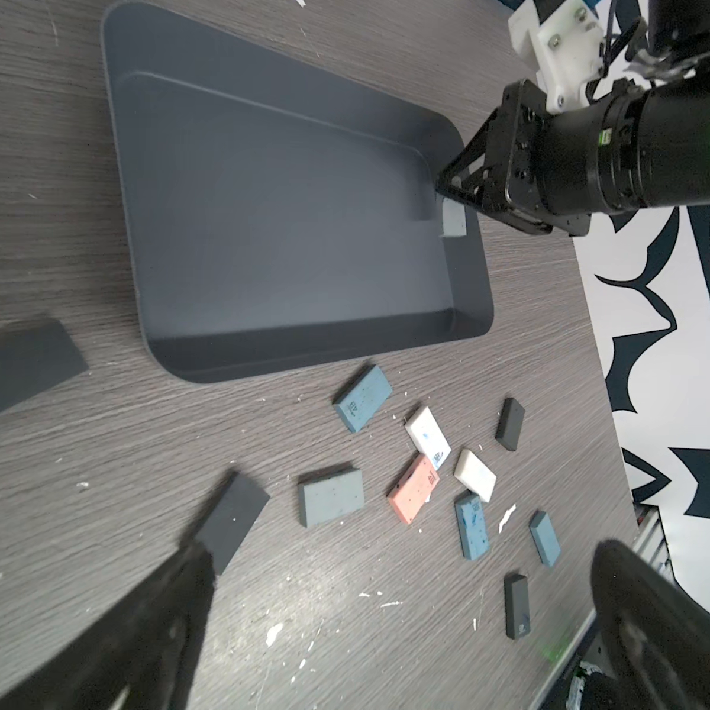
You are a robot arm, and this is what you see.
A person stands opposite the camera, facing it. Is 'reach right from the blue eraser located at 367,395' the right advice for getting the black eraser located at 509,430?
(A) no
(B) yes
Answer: A
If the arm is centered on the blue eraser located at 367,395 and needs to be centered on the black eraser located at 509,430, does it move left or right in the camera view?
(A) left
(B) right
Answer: B
